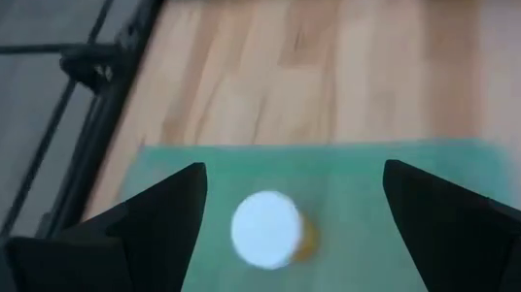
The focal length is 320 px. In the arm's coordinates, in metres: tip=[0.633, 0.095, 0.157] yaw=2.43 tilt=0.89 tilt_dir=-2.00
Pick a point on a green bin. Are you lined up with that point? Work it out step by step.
Green bin: pixel (339, 176)
Going straight down, the gripper lands at: (345, 236)
Error right in the picture ≈ 0.001 m
Error up in the picture ≈ 0.046 m
Picture right, in the arm's axes = (cos(yaw), sin(yaw)) = (cos(2.43), sin(2.43)) = (-0.757, 0.653)
Picture up, in the arm's axes = (-sin(yaw), cos(yaw)) = (-0.653, -0.757)
Move = error right × picture right + error up × picture up = 0.001 × (-0.757, 0.653) + 0.046 × (-0.653, -0.757) = (-0.031, -0.034) m
Target = tip + move = (0.633, 0.095) + (-0.031, -0.034) = (0.602, 0.061) m
Length of the move = √((-0.031)² + (-0.034)²) = 0.046 m
Lined up (within 0.02 m)? 0.046 ≥ 0.02, so no
